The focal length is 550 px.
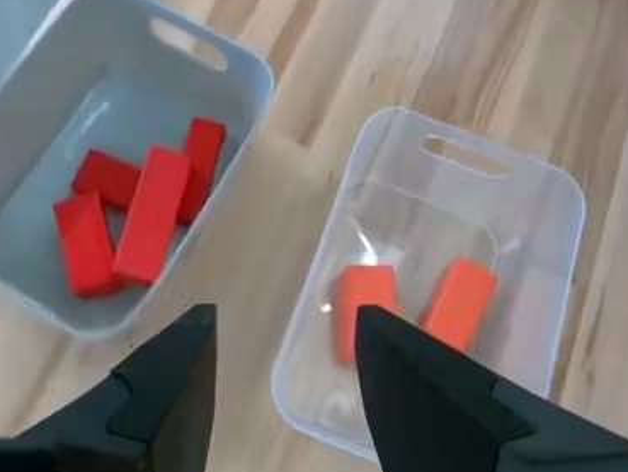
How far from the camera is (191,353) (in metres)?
0.080

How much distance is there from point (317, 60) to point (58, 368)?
292mm

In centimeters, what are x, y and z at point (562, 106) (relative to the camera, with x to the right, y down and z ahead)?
(19.4, -10.2, 46.0)

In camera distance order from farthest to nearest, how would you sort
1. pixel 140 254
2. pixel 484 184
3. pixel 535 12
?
1. pixel 535 12
2. pixel 484 184
3. pixel 140 254

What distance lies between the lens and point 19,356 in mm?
327

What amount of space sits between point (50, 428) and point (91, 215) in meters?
0.299

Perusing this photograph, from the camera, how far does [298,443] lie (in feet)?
1.134

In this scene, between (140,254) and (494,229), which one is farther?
(494,229)

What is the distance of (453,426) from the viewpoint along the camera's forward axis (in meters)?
0.072

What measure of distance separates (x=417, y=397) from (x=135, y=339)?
297mm

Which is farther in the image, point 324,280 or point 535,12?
point 535,12

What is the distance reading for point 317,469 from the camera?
343 mm

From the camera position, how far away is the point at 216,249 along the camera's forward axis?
372 mm

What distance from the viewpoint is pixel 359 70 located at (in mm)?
435

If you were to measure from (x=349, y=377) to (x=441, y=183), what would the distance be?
0.158 metres

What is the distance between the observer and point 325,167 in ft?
1.329

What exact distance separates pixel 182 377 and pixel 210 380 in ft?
0.060

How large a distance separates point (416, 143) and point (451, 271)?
0.102m

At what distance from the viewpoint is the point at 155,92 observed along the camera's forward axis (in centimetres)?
39.2

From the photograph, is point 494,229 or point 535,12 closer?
point 494,229

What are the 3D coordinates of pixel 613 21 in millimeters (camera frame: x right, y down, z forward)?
(250, -181, 496)

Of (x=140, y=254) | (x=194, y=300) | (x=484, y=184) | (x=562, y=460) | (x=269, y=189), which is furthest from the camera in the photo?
(x=484, y=184)

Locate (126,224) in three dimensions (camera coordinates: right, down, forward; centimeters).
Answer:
(-11.4, -0.7, 32.5)
